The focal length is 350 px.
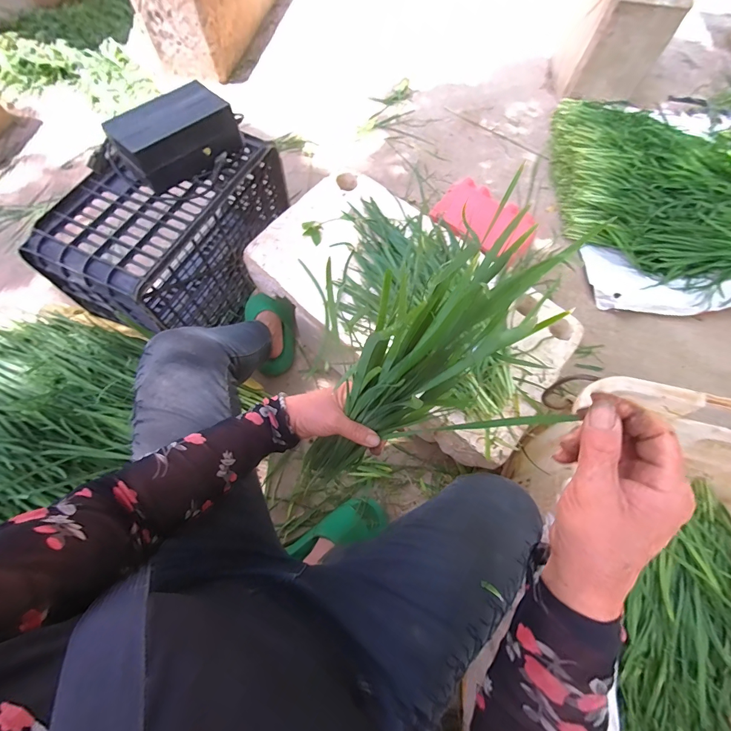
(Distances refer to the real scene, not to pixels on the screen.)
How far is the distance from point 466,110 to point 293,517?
1488 millimetres

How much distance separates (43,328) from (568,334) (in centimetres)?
109.1

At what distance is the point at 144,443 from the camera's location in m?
0.438

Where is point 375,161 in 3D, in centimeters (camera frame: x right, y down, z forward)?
(3.4, -69.4, 119.9)

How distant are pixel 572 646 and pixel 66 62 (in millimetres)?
2058

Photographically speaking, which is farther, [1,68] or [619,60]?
[1,68]

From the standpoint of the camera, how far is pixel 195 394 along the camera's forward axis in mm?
456

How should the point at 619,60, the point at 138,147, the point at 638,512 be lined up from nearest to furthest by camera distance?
the point at 638,512 → the point at 138,147 → the point at 619,60

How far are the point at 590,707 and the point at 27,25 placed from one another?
234.3cm

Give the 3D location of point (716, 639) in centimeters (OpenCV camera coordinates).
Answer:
(63.1, 49.3, 63.4)

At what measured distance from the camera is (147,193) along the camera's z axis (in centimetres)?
70.9

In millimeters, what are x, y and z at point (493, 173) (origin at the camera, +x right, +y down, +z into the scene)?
(440, -658, 1211)

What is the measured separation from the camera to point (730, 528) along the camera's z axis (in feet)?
2.246

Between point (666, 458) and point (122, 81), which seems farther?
point (122, 81)

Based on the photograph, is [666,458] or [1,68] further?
[1,68]

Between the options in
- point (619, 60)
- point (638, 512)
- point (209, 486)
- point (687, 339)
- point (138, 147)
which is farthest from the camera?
point (619, 60)

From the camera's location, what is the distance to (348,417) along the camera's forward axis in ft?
1.324

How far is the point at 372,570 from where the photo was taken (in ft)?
1.411

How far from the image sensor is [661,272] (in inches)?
39.60

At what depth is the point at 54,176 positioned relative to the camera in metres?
1.108

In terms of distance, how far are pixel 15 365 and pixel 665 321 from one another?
154.7cm

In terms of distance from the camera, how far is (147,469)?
0.333m

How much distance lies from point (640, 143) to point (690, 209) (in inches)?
9.46
